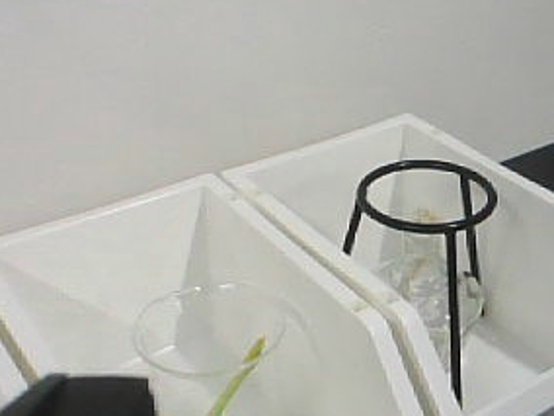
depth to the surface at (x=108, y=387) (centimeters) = 12.3
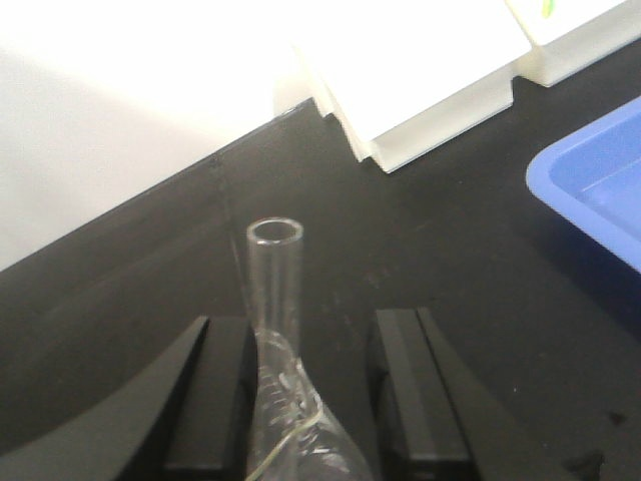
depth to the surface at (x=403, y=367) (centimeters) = 9.3
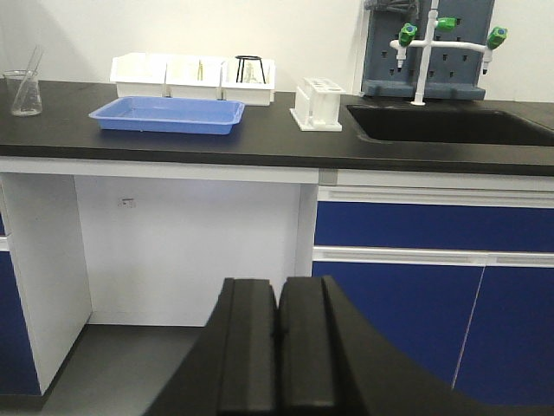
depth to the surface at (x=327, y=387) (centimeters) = 7.8
